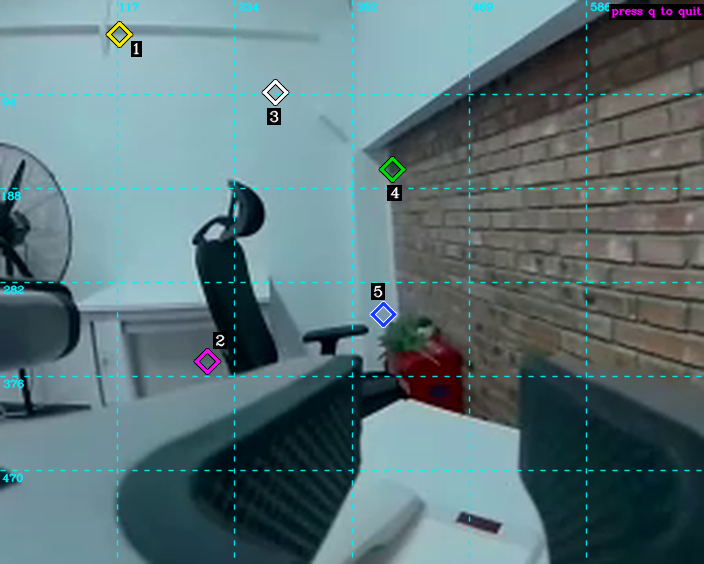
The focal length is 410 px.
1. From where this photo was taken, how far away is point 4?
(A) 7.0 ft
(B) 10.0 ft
A
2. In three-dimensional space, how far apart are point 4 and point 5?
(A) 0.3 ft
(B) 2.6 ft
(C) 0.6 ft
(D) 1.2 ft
B
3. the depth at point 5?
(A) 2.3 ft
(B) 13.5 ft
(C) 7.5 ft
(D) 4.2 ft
C
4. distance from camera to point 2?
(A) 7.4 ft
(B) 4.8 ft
A
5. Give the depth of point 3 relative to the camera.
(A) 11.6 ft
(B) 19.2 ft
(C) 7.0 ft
C
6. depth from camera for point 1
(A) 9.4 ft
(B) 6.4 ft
B
